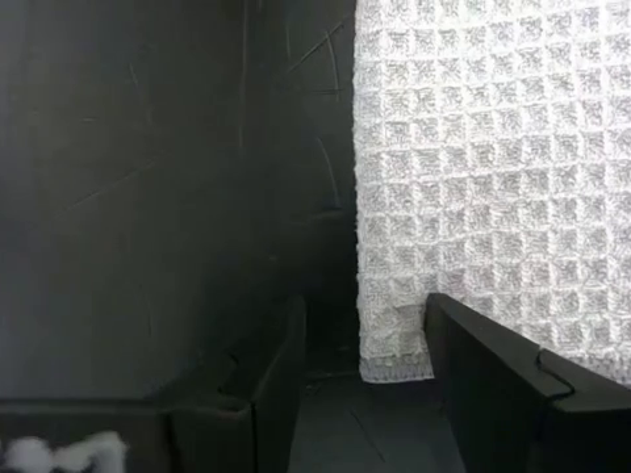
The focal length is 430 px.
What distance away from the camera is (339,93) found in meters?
0.116

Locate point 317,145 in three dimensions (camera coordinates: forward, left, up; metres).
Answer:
(0.116, -0.001, 0.025)

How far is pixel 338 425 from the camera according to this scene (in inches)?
4.44

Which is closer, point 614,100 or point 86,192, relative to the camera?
point 614,100

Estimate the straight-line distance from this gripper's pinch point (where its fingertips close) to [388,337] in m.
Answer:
0.009

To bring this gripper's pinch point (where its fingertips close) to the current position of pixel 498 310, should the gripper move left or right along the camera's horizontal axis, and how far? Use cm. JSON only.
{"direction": "right", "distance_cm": 3.4}

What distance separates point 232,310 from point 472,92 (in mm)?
86

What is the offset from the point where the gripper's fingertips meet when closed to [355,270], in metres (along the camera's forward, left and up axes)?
(0.004, 0.002, 0.010)

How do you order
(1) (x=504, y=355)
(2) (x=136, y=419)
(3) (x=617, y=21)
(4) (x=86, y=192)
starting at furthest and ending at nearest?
(4) (x=86, y=192), (3) (x=617, y=21), (1) (x=504, y=355), (2) (x=136, y=419)

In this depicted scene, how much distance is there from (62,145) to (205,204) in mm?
48

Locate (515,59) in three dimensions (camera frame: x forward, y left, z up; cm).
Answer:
(10.8, -5.1, 4.5)

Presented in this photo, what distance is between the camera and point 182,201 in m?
0.121

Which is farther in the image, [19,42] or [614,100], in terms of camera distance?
[19,42]

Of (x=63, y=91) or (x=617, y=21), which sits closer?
(x=617, y=21)

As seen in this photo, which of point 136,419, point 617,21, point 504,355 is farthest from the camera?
point 617,21

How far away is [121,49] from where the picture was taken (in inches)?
4.92

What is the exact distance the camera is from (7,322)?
0.420 feet

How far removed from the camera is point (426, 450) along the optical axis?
0.110 metres

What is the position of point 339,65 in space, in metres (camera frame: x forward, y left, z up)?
(0.116, -0.007, 0.047)

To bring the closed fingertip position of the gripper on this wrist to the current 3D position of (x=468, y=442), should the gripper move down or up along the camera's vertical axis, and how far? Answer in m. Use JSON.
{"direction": "down", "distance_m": 0.021}

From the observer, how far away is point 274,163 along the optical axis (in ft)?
0.386

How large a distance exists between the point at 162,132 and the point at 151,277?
42mm

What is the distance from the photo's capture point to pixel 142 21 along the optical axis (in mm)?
124

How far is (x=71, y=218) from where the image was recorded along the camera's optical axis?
126 millimetres

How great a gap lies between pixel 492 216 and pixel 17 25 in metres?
0.150

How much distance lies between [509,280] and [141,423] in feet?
0.317
